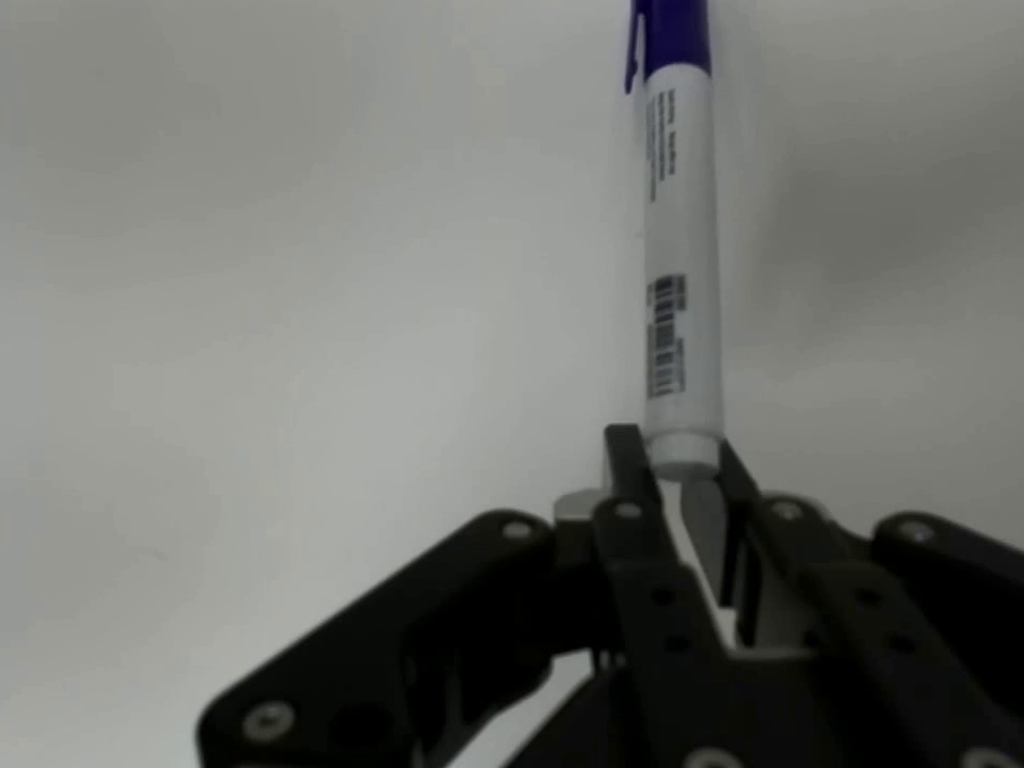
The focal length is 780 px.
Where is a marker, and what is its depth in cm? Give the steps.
Location: (681, 300)
Edges: (645, 241), (715, 238)
Size in pixels = sqrt((715 - 645)**2 + (241 - 238)**2) = 70 px
Actual size ~ 1.5 cm
Depth = focal length * actual size / size in pixels = 780 * 1.5 / 70 = 16.7 cm
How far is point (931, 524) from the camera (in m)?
0.121
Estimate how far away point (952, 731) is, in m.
0.073
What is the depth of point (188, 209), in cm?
24.1
